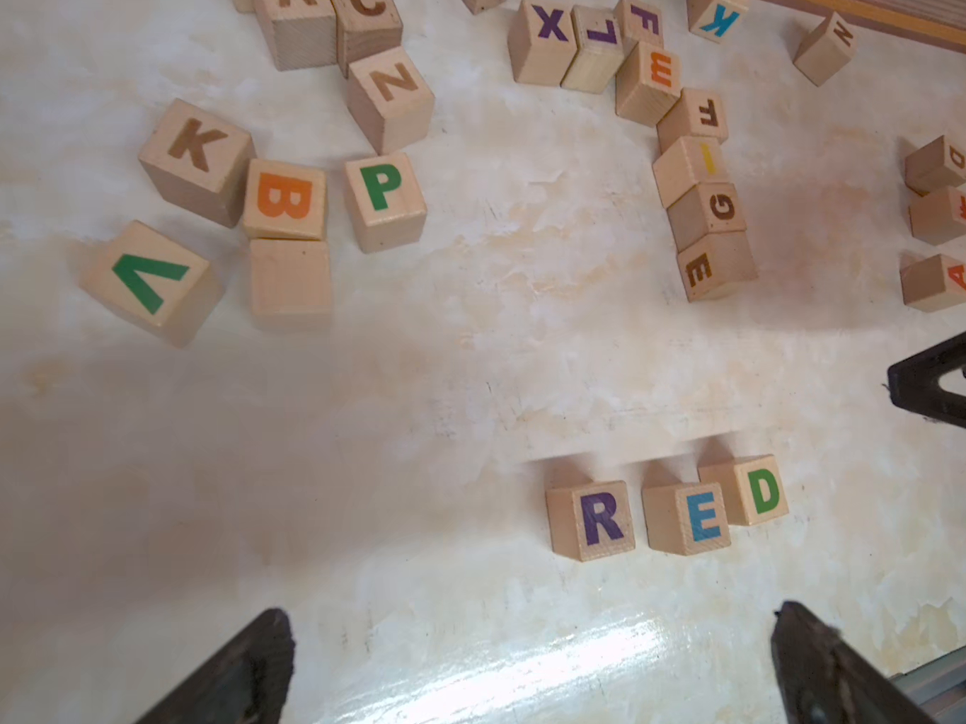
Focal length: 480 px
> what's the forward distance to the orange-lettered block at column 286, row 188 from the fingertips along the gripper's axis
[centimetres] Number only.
14.3
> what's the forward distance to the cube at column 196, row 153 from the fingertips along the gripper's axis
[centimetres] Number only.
14.0
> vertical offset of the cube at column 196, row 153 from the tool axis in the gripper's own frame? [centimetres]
7.1 up
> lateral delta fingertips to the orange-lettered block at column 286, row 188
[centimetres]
9.9 left
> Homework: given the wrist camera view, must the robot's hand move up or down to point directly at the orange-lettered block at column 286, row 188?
up
